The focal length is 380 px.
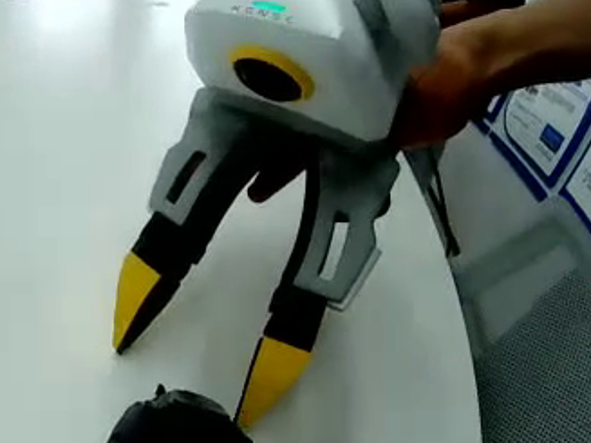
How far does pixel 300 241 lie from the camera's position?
16.9cm

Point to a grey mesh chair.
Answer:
[564, 440]

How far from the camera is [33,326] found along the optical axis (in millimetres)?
157

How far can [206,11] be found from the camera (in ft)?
0.356

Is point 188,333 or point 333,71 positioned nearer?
point 333,71

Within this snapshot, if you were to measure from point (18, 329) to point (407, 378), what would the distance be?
0.812 ft

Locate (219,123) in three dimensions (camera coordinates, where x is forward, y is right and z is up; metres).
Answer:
(0.172, -0.032, 0.046)

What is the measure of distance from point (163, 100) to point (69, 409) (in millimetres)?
364

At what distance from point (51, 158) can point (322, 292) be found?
244 mm

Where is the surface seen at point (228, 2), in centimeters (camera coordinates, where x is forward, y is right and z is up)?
(10.6, -1.4, 7.0)

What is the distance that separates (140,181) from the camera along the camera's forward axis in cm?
28.0

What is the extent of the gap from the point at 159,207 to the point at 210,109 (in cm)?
5.3

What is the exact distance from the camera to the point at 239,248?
0.266 m

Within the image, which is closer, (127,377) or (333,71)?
(333,71)

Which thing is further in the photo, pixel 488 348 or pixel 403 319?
pixel 488 348

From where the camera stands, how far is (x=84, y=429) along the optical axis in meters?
0.132

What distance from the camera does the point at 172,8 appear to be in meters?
0.993

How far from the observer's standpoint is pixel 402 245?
1.229ft
